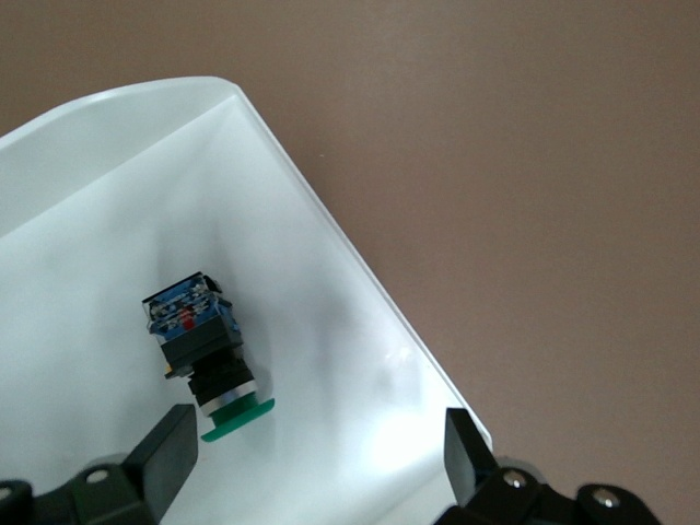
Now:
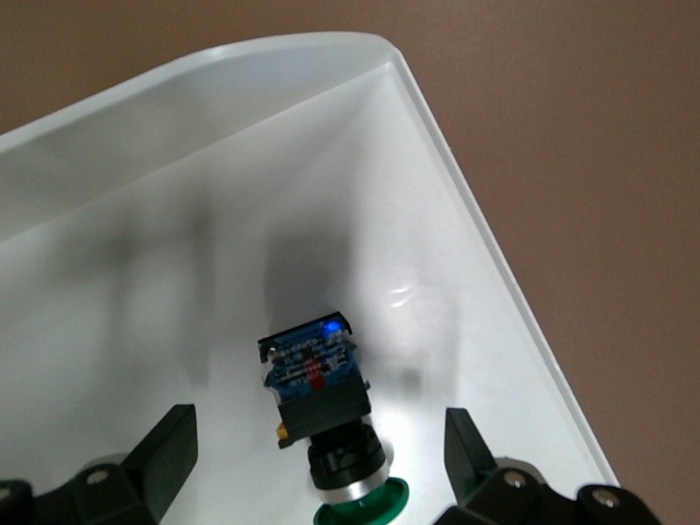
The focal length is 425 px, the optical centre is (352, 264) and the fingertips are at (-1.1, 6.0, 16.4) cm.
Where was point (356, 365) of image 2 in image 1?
[217, 308]
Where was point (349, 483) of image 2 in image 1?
[218, 395]
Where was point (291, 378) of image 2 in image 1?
[168, 324]
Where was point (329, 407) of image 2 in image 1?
[199, 341]
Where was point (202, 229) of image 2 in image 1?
[105, 233]
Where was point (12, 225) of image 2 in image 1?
out of view
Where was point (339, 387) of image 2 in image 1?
[204, 325]
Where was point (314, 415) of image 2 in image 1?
[187, 349]
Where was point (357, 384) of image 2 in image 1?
[217, 321]
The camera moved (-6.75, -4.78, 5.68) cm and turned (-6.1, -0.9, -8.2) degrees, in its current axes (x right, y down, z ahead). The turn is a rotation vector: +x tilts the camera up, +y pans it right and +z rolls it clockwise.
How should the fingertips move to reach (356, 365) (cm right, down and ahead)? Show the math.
Same point in image 1: (217, 308)
Lens distortion: small
Corrected for the turn = (217, 308) rotated by (6.1, 0.9, 8.2) degrees = (223, 244)
Shift in x = 223 − 356 = -133 px
Pixels from centre = 223 − 352 = -129 px
Depth = (focal length × move right − pixels from centre × move ahead) ÷ shift = (425 × (-6.75) − (-129) × 5.68) ÷ (-133) = (-2868.75 − (-732.72)) ÷ (-133) = -2136.03 ÷ (-133) = 16.1 cm
Right of the camera = (x − centre x) × depth ÷ focal length = (356 − 352) × 16.1 ÷ 425 = 0.2 cm
Down from the camera = (y − centre y) × depth ÷ focal length = (365 − 264) × 16.1 ÷ 425 = 3.8 cm
Offset = (right, down, depth) − fingertips = (0.2, 3.8, 16.1) − (-1.1, 6.0, 16.4) = (1.3, -2.2, -0.3) cm
Between the fingers? no
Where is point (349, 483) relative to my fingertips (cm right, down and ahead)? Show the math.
Same point in image 1: (218, 395)
Lens distortion: small
Corrected for the turn = (218, 395) rotated by (6.1, 0.9, 8.2) degrees = (215, 327)
Shift in y = 327 − 483 = -156 px
Pixels from centre = 327 − 264 = 63 px
Depth = (focal length × move down − pixels from centre × move ahead) ÷ shift = (425 × (-4.78) − 63 × 5.68) ÷ (-156) = (-2031.5 − 357.84) ÷ (-156) = -2389.34 ÷ (-156) = 15.3 cm
Right of the camera = (x − centre x) × depth ÷ focal length = (349 − 352) × 15.3 ÷ 425 = -0.1 cm
Down from the camera = (y − centre y) × depth ÷ focal length = (483 − 264) × 15.3 ÷ 425 = 7.9 cm
Offset = (right, down, depth) − fingertips = (-0.1, 7.9, 15.3) − (-1.1, 6.0, 16.4) = (1.0, 1.9, -1.1) cm
Between the fingers? no
